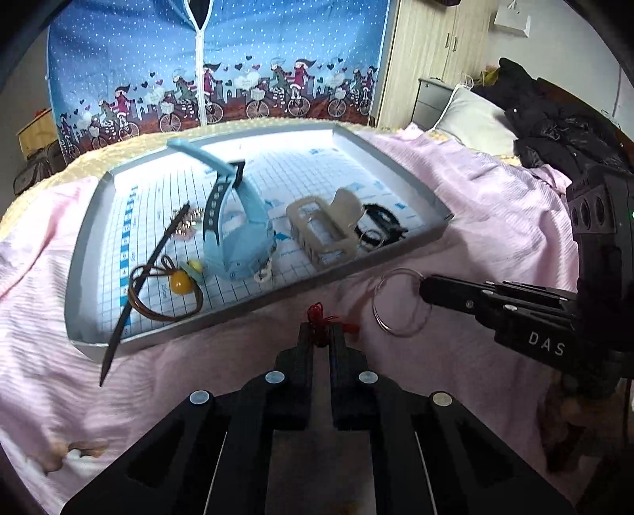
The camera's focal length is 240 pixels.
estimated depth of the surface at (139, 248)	17.7cm
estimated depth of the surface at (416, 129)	36.4cm
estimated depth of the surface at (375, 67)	81.6cm
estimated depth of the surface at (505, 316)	8.9cm
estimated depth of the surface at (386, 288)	16.6cm
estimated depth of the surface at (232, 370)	12.1cm
